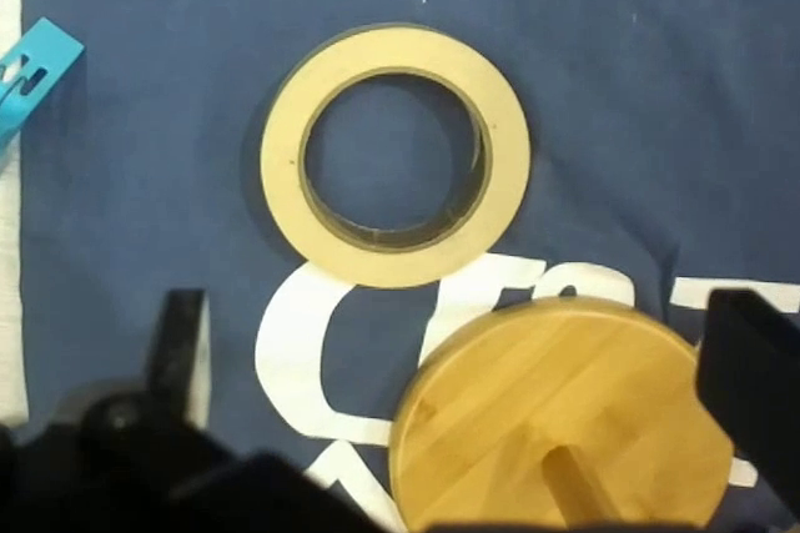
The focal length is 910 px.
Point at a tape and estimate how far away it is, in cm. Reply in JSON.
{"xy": [383, 259], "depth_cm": 41.0}
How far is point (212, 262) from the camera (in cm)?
42.6
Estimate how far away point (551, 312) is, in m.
0.42
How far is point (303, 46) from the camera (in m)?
0.40
